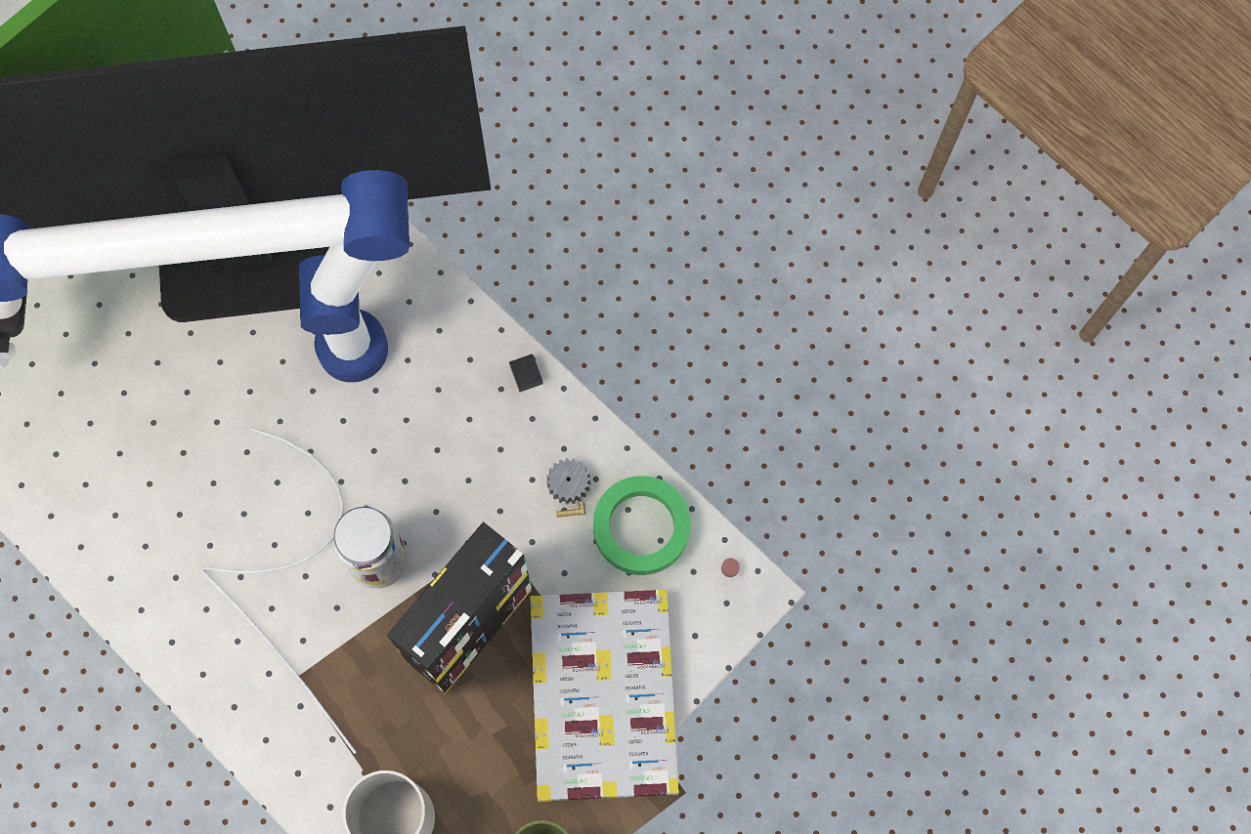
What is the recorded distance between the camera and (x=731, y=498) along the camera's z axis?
292.6 cm

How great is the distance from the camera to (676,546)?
6.558ft

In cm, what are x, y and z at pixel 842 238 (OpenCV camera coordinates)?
(38.4, -31.5, 306.1)

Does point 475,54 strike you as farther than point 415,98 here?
Yes

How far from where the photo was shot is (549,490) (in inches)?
79.65

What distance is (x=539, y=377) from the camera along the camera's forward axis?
2062mm

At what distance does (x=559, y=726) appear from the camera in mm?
1937

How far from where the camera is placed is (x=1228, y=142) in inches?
103.00

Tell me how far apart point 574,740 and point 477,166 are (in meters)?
0.66

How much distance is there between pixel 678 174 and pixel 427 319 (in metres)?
1.09

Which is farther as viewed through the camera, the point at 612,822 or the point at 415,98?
the point at 612,822

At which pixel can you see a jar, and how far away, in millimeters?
[370, 547], 1882 millimeters

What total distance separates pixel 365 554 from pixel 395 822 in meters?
0.31

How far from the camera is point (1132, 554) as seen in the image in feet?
9.53

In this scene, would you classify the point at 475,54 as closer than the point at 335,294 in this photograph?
No

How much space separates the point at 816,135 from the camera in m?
3.12

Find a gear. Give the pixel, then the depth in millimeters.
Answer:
(568, 480), 2042 millimeters

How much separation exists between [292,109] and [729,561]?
0.70 m

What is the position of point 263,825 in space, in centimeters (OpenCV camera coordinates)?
(-57.8, 65.2, 276.7)
